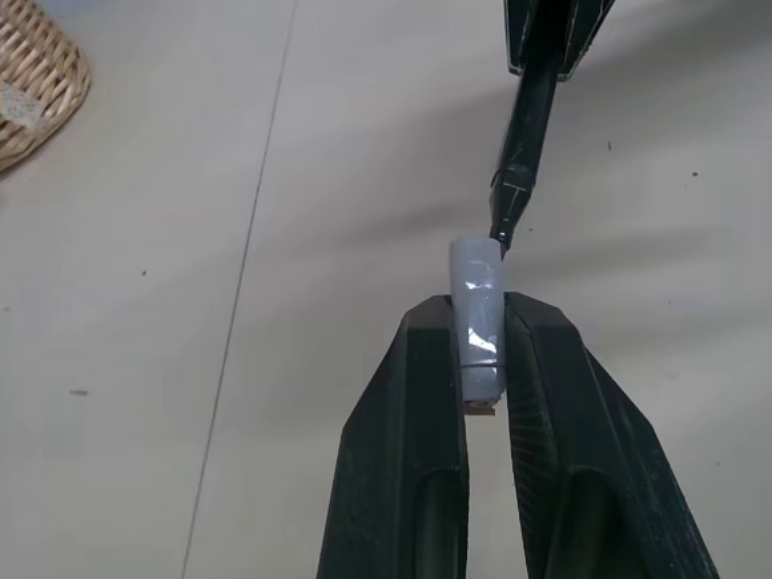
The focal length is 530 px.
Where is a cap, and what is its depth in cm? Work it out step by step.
Location: (477, 304)
Edges: (474, 237), (482, 409)
Size in pixels = √((482 − 474)² + (409 − 237)²) = 172 px
Actual size ≈ 3.2 cm
Distance = focal length × actual size / size in pixels = 530 × 3.2 / 172 = 9.9 cm
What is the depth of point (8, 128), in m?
0.414
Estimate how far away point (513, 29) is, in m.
0.119
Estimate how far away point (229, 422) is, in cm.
24.6
